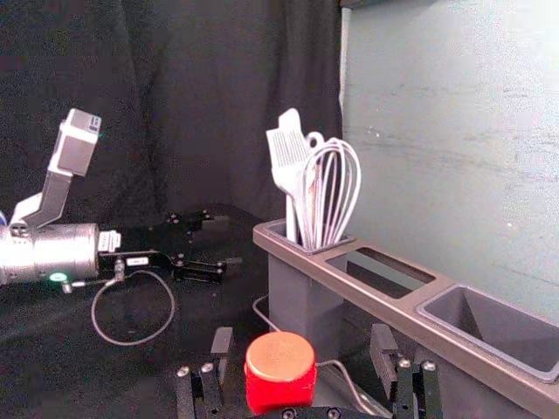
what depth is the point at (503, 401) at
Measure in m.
Around 0.160 meters.

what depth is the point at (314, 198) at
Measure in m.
Around 0.283 meters.

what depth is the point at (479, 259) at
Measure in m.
Around 0.706 meters.

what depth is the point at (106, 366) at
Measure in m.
Around 0.362 meters.

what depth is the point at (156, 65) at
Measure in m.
Around 0.711 meters.

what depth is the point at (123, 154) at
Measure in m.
Around 0.721 meters.

